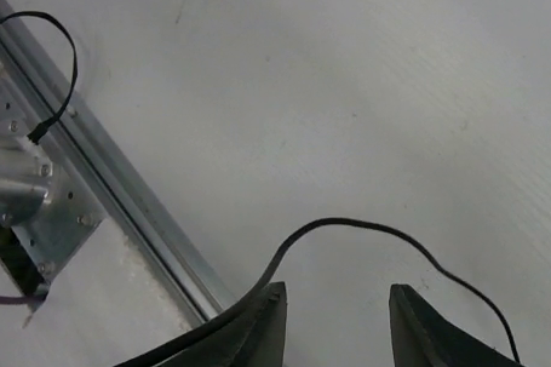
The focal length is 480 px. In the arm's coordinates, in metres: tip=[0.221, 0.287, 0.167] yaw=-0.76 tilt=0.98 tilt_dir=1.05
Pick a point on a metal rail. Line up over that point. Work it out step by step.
Metal rail: at (193, 282)
Spot straight below the gripper: (429, 276)
Offset right in the picture ≈ -0.185 m
Offset up in the picture ≈ -0.004 m
Picture right, in the arm's axes = (cos(yaw), sin(yaw)) = (cos(-0.76), sin(-0.76)) = (0.725, -0.689)
Picture up, in the arm's axes = (-sin(yaw), cos(yaw)) = (0.689, 0.725)
Move = offset right × picture right + offset up × picture up = -0.185 × (0.725, -0.689) + (-0.004) × (0.689, 0.725) = (-0.137, 0.125) m
New position = tip + move = (0.221, 0.287) + (-0.137, 0.125) = (0.084, 0.412) m
Length of the move = √((-0.137)² + 0.125²) = 0.185 m
Lined up to begin with (within 0.02 m)? 0.185 ≥ 0.02, so no
